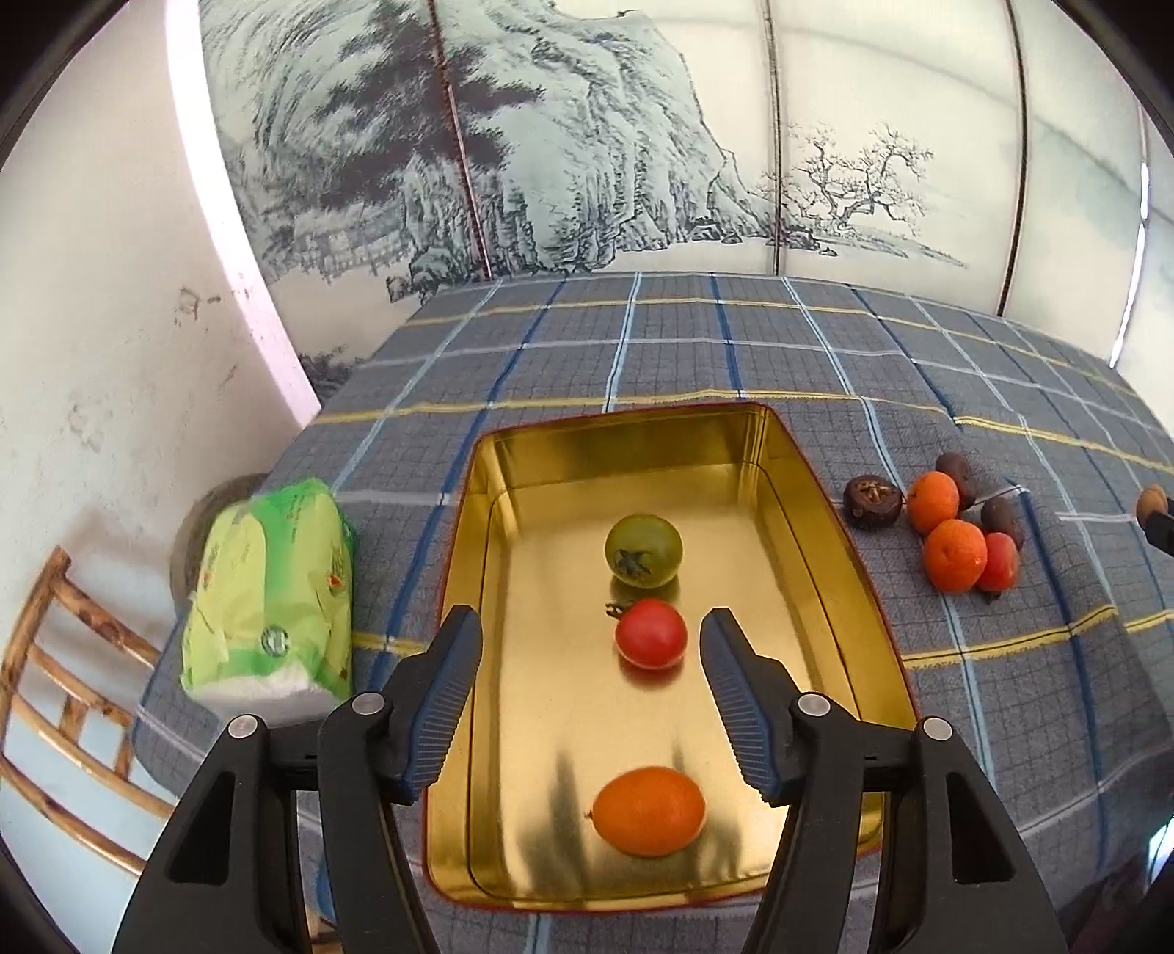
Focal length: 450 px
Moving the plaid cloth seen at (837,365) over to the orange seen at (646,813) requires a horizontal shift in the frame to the left.
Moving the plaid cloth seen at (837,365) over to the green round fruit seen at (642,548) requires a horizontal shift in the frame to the left.
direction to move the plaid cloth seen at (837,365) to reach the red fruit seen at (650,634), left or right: left
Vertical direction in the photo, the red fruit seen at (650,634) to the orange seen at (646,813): down.
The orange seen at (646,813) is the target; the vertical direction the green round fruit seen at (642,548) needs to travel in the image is down.
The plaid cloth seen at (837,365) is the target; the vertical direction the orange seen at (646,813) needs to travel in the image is up.
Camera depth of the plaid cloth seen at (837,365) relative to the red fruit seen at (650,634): farther.
